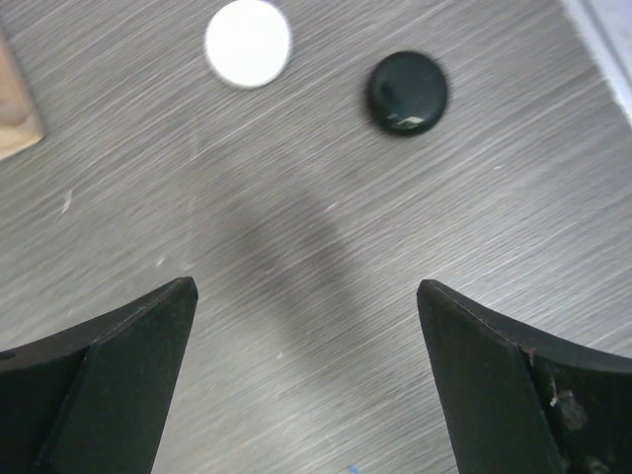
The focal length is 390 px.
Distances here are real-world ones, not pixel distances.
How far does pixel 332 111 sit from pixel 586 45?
159mm

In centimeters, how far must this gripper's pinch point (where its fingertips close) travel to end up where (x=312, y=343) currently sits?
10.4

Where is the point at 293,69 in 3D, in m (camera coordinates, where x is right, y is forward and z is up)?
(-0.011, 0.239, 0.106)

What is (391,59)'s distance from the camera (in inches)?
8.68

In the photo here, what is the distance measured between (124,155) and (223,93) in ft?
0.243

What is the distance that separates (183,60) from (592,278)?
0.288 meters

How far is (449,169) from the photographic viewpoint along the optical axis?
0.237 metres

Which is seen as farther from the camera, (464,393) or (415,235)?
(415,235)

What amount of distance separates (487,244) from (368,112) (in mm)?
109

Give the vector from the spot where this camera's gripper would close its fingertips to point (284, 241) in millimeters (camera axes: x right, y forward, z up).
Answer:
(-14, 93, 18)

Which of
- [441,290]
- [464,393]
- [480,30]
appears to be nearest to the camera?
[464,393]

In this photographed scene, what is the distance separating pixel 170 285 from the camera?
0.136 metres

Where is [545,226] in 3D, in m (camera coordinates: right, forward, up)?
(0.144, 0.236, 0.009)

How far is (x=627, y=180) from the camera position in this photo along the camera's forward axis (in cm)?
23.4

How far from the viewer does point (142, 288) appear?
24.6 cm

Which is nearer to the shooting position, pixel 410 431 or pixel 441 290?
pixel 441 290

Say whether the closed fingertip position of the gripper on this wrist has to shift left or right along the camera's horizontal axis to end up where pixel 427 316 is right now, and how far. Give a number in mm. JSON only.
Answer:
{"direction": "right", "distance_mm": 44}

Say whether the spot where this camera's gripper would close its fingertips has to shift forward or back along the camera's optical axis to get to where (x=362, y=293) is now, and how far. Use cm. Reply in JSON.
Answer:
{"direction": "forward", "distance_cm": 9.2}

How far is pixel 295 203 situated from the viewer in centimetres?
24.1

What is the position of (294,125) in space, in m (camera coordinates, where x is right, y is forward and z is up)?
(-0.010, 0.240, 0.072)

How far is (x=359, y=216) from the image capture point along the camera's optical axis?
240 mm

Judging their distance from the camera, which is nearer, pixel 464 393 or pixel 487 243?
pixel 464 393

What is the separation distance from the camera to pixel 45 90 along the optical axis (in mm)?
246

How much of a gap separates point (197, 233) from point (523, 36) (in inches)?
9.23

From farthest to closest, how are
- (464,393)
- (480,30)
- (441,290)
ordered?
(480,30)
(441,290)
(464,393)

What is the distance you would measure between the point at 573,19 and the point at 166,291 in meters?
0.277

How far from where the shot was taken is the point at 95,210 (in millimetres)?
246
